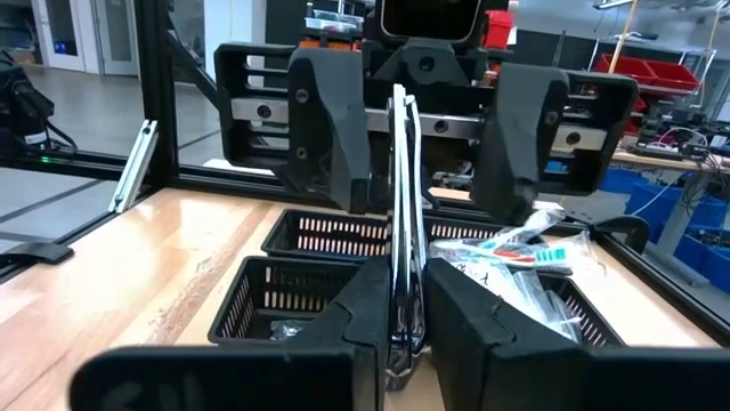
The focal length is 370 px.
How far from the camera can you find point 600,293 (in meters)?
0.457

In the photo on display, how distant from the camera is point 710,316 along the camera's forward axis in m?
0.406

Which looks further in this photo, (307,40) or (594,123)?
(307,40)

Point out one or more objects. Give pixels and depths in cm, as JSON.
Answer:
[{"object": "silvery tube", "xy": [400, 194], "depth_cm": 10.4}]

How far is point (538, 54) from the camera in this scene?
4.418 meters

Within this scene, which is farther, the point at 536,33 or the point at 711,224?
the point at 536,33

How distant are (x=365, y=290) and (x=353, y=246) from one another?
376mm

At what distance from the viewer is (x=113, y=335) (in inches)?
11.71

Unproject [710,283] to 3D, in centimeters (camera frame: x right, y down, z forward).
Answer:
(219.2, 49.1, 232.0)

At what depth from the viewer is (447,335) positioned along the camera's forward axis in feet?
0.262

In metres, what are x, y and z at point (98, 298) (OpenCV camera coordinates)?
(-0.247, 0.085, 0.335)

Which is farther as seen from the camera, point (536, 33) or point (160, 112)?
point (536, 33)

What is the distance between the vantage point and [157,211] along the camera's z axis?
51.4cm

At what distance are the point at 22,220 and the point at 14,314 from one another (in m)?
2.391

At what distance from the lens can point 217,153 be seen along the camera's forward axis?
331.1 centimetres

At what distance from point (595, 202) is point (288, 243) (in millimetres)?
3716

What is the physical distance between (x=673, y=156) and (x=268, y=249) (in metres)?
2.655

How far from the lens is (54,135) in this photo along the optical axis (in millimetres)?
641
